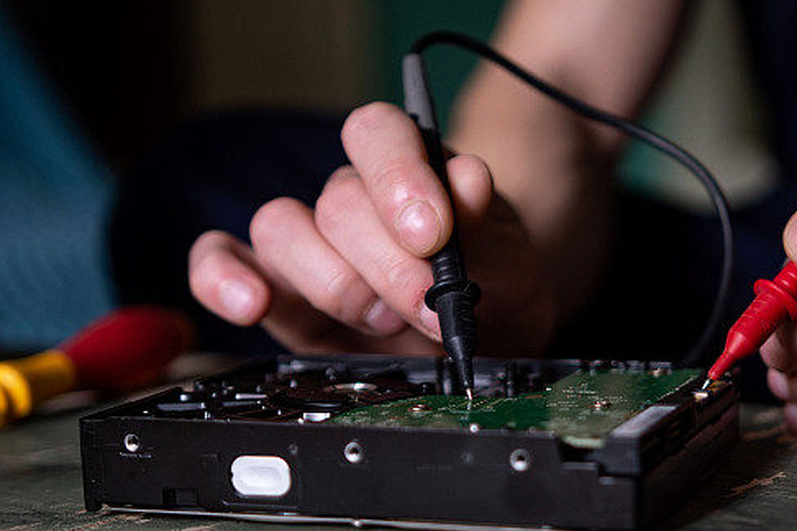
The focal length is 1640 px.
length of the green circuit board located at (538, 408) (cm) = 10.4
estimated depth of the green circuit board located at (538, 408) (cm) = 45.2
